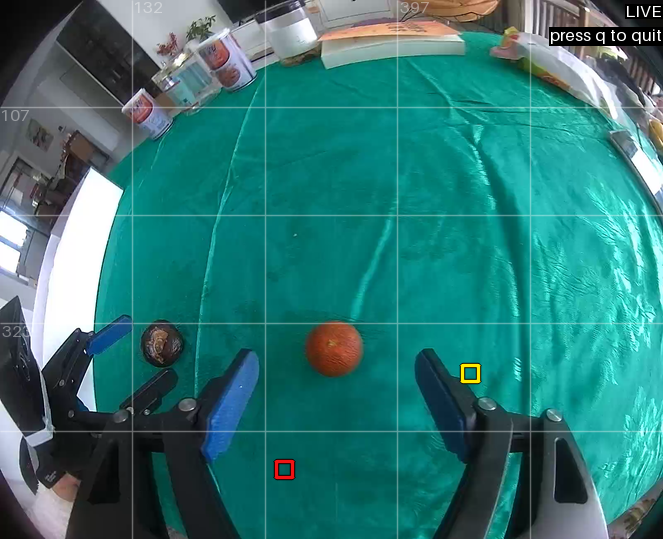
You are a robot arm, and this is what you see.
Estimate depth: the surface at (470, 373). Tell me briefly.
The range from the camera to the surface at (470, 373) is 12.6 cm.
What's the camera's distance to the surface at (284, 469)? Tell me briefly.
In this image, the depth of the surface at (284, 469) is roughly 13.8 cm.
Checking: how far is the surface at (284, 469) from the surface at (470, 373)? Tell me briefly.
The surface at (284, 469) and the surface at (470, 373) sit about 13.5 cm from each other.
